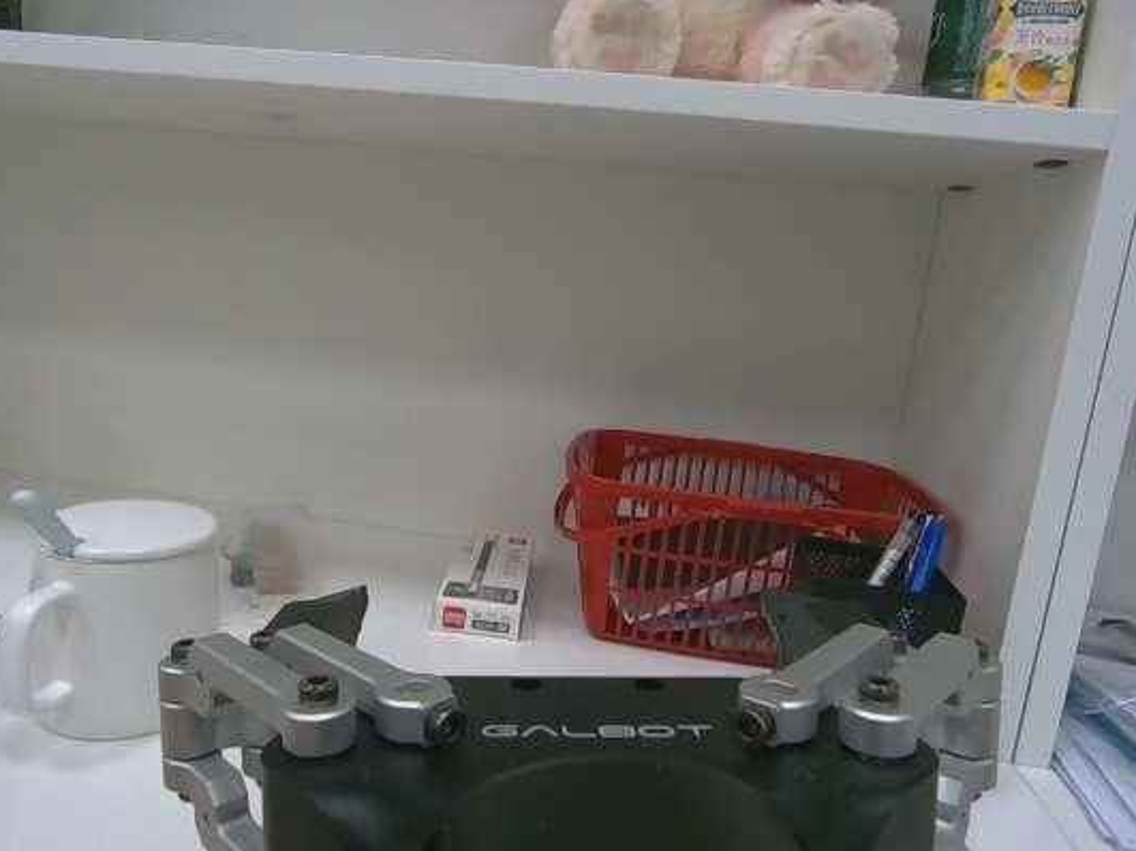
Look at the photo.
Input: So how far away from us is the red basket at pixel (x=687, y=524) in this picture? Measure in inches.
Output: 20
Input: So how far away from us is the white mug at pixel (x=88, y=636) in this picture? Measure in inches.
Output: 15
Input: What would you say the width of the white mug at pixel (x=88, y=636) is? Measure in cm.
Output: 10
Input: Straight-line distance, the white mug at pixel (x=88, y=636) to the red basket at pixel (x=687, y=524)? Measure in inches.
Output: 13
